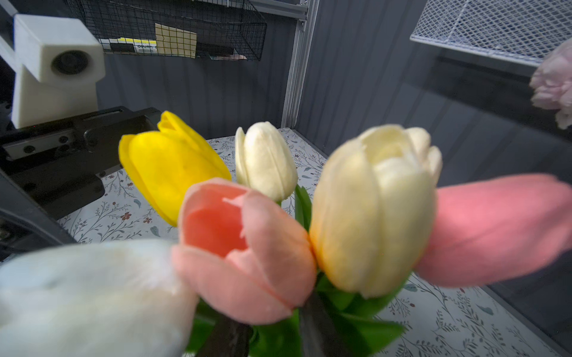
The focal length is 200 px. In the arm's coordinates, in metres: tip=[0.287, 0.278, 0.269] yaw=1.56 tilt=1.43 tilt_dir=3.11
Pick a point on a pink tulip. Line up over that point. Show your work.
Pink tulip: pixel (503, 227)
Where the gripper would land: (278, 289)
Error right in the picture: about 0.054 m
Error up in the picture: about -0.010 m, ignoring height (the point only appears above the landing spot because of the viewpoint)
Picture right, in the arm's axes = (cos(yaw), sin(yaw)) = (cos(1.56), sin(1.56)) = (0.011, 1.000)
Picture up, in the arm's axes = (-sin(yaw), cos(yaw)) = (-1.000, 0.011)
Move = error right * picture right + error up * picture up = 0.054 * (0.011, 1.000) + (-0.010) * (-1.000, 0.011) = (0.011, 0.054) m
Goal = tip + move = (0.287, 0.278) + (0.011, 0.054) = (0.298, 0.332) m
Length of the move = sqrt(0.011^2 + 0.054^2) = 0.055 m
Already lined up (within 0.02 m)? 0.055 >= 0.02, so no
